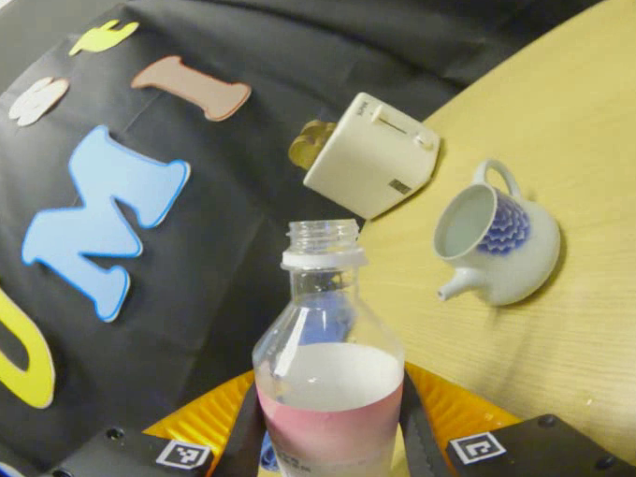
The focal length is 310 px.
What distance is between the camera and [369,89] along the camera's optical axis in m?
0.554

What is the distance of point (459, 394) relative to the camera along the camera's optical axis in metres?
0.098

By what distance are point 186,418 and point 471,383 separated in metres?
0.181

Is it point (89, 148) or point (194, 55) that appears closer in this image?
point (89, 148)

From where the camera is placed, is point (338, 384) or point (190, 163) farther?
point (190, 163)

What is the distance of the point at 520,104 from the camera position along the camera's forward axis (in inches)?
10.80

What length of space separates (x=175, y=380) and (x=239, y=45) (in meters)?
0.932

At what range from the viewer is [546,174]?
0.198 m

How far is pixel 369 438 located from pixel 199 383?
0.541 m

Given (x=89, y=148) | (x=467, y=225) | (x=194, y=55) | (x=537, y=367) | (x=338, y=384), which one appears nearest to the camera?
(x=338, y=384)

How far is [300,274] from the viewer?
0.110 m

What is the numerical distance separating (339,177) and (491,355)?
0.397m

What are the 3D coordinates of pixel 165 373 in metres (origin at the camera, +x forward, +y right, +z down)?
(0.486, -0.307, 0.306)

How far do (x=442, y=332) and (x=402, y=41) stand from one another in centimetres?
64.2

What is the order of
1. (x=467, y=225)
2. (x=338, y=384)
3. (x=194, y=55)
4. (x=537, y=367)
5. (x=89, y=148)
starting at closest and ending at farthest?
1. (x=338, y=384)
2. (x=537, y=367)
3. (x=467, y=225)
4. (x=89, y=148)
5. (x=194, y=55)

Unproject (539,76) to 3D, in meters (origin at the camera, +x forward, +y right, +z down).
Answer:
(0.252, 0.287, -0.241)

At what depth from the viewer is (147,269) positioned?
0.510 m

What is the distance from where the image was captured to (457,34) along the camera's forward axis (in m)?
0.487

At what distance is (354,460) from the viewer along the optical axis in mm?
90

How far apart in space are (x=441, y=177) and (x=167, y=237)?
1.641 feet

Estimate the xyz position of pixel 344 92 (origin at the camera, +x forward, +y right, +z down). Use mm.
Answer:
(593, 58, -371)

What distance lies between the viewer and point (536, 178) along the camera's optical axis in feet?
0.691

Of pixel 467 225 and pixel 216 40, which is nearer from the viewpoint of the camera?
pixel 467 225
